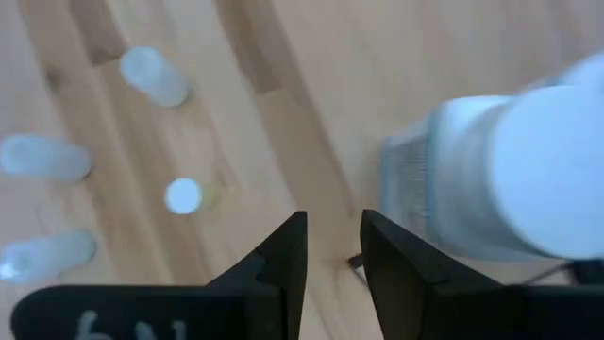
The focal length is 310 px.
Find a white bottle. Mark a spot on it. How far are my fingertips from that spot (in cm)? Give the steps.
Where the fingertips would meet: at (335, 224), depth ~ 10.9 cm
White bottle: at (149, 74), depth ~ 23.4 cm
Ahead = object depth - fingertip depth = 23.4 - 10.9 = 12.5 cm
Right of the fingertips ~ -13.1 cm
Down from the fingertips ~ -9.4 cm
Total distance = sqrt(ahead**2 + right**2 + down**2) = sqrt(12.5**2 + (-13.1)**2 + (-9.4)**2) = 20.4 cm
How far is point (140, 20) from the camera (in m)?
0.300
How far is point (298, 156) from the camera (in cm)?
29.7
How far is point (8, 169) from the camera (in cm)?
22.5
